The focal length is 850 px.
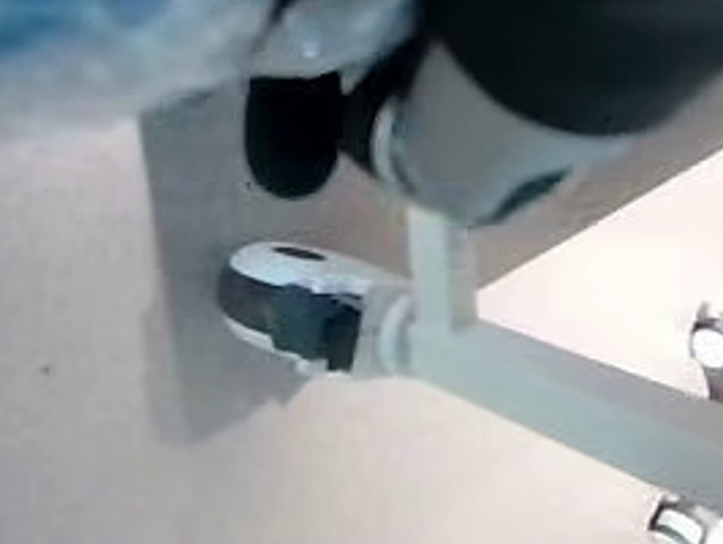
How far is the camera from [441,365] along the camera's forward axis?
0.58 m

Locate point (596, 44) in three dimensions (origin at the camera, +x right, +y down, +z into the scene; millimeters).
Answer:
(32, -32, 121)

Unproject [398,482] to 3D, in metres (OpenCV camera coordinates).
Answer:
(0.032, 0.202, 0.873)

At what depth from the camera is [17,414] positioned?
1.873 feet

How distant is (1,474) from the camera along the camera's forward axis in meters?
0.57

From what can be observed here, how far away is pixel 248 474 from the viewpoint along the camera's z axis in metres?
0.73

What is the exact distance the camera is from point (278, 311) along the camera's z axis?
23.05 inches

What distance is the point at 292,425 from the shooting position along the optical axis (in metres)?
0.76

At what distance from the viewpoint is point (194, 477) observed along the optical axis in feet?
2.28

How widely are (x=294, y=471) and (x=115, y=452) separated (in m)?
0.19

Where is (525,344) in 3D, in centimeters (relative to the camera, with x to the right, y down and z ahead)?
(10.1, 4.3, 56.0)

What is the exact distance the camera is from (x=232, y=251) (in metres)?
0.67

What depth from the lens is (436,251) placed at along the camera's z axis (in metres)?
0.55

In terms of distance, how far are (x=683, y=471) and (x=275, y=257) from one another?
0.30 metres
